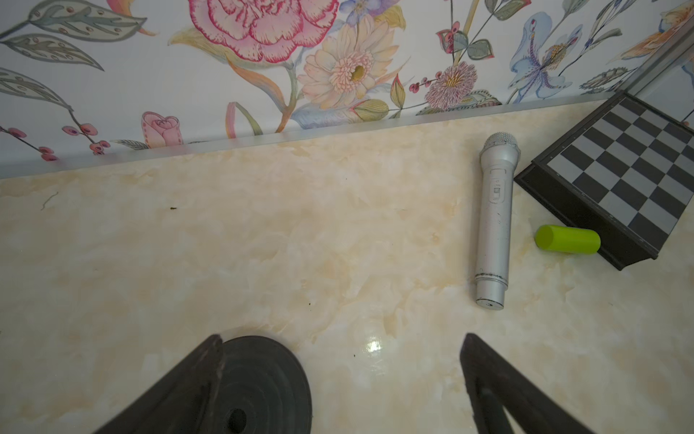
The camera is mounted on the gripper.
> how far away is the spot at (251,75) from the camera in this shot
308 mm
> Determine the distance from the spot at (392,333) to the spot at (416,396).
51 mm
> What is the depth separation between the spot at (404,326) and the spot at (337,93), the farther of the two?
115 mm
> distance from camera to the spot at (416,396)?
218 mm
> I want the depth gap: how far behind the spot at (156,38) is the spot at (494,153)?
71 mm
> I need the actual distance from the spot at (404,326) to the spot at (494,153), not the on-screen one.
242 mm
